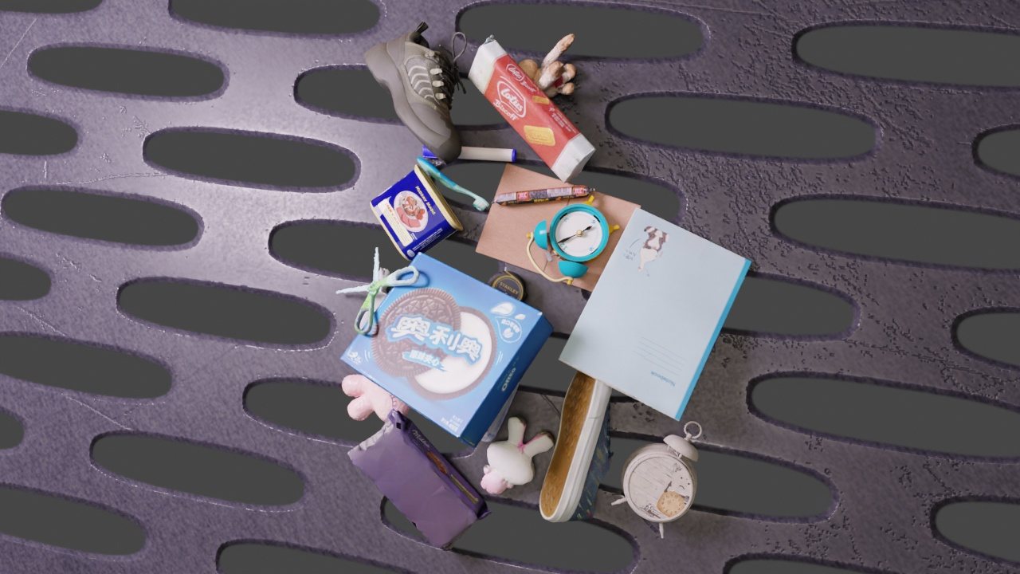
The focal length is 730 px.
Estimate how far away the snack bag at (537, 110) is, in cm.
105.7
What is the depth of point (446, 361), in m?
0.978
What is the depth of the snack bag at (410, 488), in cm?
104.1
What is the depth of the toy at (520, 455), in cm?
104.9
